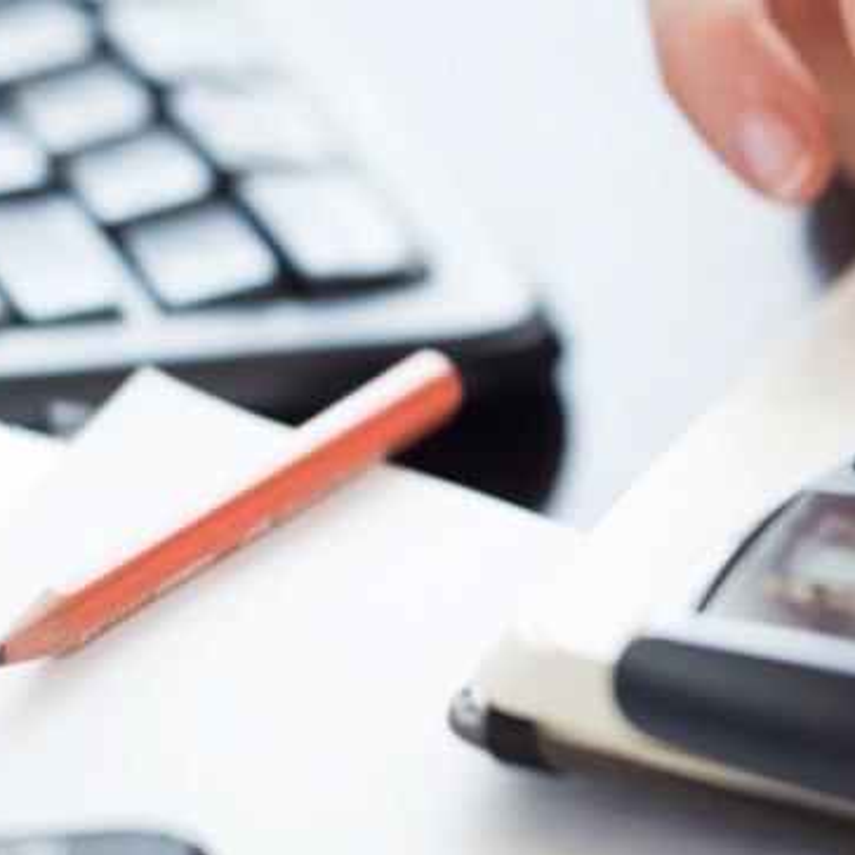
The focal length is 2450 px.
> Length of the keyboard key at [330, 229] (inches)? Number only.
1.2
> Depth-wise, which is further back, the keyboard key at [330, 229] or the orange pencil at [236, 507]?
keyboard key
